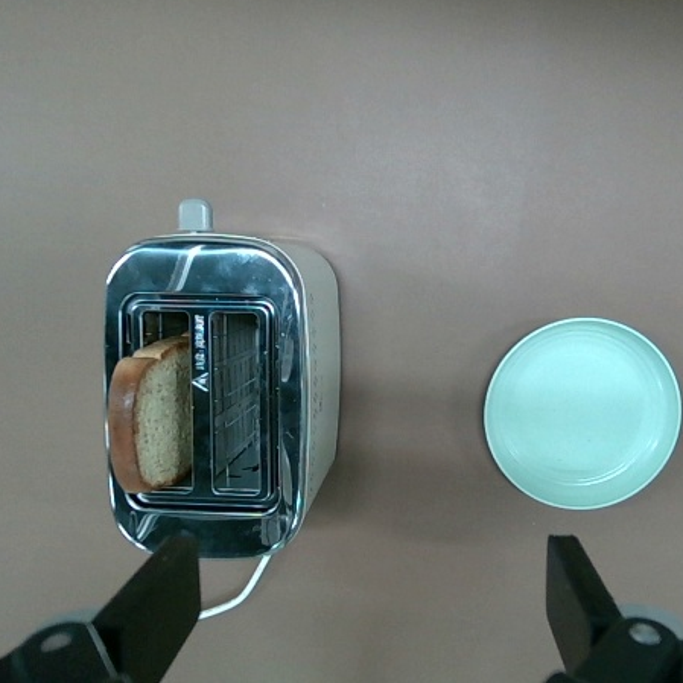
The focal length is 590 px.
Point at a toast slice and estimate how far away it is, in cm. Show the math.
Position in the image: (149, 394)
Edge pixels: (147, 345), (152, 488)
Apparent size = √((152 - 147)² + (488 - 345)²) = 143 px
Actual size ≈ 10.2 cm
Distance from the camera = focal length · actual size / apparent size = 590 · 10.2 / 143 = 42.1 cm
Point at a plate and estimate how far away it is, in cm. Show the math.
Position in the image: (581, 397)
Edge pixels: (484, 413), (680, 413)
Apparent size = 680 - 484 = 196 px
Actual size ≈ 19.9 cm
Distance from the camera = focal length · actual size / apparent size = 590 · 19.9 / 196 = 59.9 cm
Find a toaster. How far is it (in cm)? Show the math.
Position in the image: (253, 303)
Edge pixels: (222, 235), (222, 557)
Apparent size = 557 - 235 = 322 px
Actual size ≈ 24.6 cm
Distance from the camera = focal length · actual size / apparent size = 590 · 24.6 / 322 = 45.1 cm
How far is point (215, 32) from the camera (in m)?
0.585
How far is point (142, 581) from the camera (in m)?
0.125
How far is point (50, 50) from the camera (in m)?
0.592
